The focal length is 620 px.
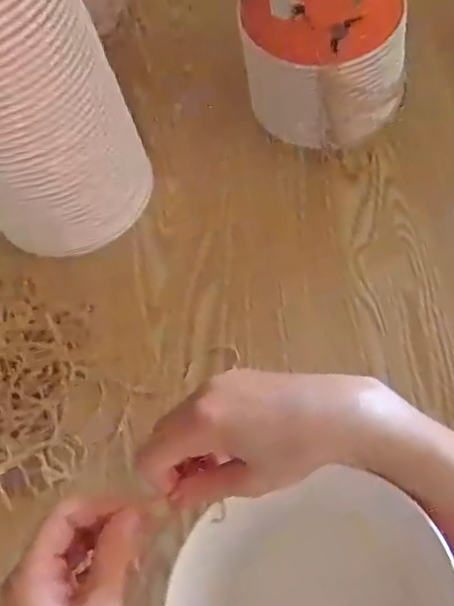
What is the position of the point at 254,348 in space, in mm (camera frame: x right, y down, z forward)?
(26, 41, 560)

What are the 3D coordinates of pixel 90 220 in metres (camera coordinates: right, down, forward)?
(-0.131, -0.082, 0.625)

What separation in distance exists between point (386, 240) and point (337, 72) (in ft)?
0.532

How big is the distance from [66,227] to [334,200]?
0.867ft

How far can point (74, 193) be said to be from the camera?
0.612m

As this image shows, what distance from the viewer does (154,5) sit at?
31.24 inches

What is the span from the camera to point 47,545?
33.8 cm

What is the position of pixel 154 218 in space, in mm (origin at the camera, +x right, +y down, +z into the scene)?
(-72, -87, 642)

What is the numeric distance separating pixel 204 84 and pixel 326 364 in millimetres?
371

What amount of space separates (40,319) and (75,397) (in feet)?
0.272

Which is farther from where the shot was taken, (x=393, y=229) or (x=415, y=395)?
(x=393, y=229)

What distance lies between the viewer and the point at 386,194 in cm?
61.1

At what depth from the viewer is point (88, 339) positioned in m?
0.578

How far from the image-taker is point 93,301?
0.598m

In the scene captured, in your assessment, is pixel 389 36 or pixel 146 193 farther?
pixel 146 193

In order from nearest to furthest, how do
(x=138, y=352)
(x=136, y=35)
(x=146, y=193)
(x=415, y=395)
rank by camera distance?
(x=415, y=395)
(x=138, y=352)
(x=146, y=193)
(x=136, y=35)

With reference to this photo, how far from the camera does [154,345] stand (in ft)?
1.875

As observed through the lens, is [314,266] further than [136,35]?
No

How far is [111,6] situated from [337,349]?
1.717 ft

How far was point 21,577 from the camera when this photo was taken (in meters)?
0.329

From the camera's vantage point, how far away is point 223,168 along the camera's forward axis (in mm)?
655

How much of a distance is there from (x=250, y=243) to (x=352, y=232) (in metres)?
0.102

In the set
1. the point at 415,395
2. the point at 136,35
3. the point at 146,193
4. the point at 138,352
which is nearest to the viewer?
the point at 415,395
